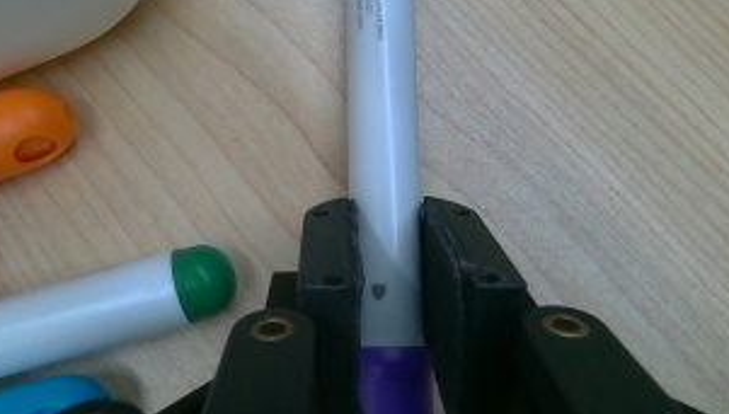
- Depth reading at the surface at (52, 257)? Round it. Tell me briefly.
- I'd say 0.11 m.
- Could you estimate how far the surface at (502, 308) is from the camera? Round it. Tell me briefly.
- Roughly 0.07 m from the viewpoint.
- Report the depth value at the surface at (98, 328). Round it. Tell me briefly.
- Somewhere near 0.09 m.
